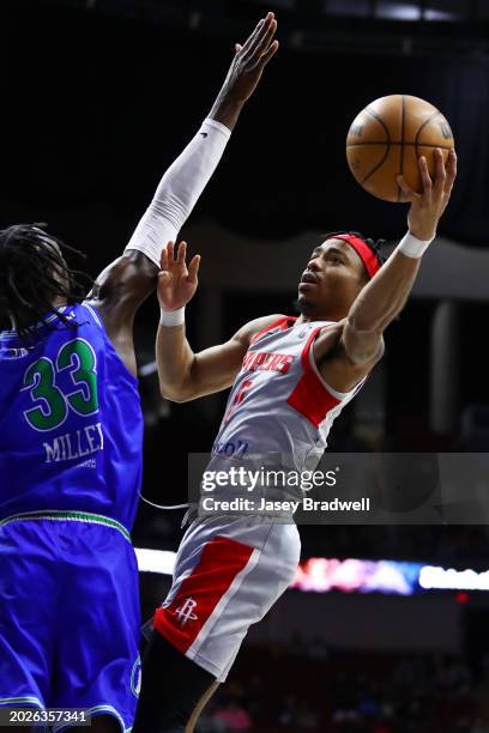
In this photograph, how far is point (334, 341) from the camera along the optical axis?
696 centimetres

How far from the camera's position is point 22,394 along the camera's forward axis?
5340 millimetres

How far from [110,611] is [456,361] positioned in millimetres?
28604

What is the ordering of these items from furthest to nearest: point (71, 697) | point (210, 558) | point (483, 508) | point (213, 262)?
point (213, 262) → point (483, 508) → point (210, 558) → point (71, 697)

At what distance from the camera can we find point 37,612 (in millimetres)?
5062

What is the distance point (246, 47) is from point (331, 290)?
2.85 feet

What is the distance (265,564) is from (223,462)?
422mm

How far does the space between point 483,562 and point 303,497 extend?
651 inches

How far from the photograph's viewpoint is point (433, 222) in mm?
6344

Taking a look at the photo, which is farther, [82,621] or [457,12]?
[457,12]

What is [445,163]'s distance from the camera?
6441 millimetres

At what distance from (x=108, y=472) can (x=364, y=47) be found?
62.6 feet

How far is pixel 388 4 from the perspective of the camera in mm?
25391

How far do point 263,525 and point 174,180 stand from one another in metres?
1.09

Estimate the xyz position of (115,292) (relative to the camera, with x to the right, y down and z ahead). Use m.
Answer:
(-0.33, -0.19, 5.78)

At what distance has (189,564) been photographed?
685cm

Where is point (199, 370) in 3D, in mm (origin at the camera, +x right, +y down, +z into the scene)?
(-160, 15, 8102)

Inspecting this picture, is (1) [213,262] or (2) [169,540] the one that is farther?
(1) [213,262]

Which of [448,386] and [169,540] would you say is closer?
[169,540]

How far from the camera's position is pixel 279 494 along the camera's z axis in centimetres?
705

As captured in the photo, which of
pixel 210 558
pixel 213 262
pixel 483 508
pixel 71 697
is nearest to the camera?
pixel 71 697

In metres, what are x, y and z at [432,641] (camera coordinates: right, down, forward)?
(2.09, 3.06, 25.33)

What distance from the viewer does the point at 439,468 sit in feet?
70.6
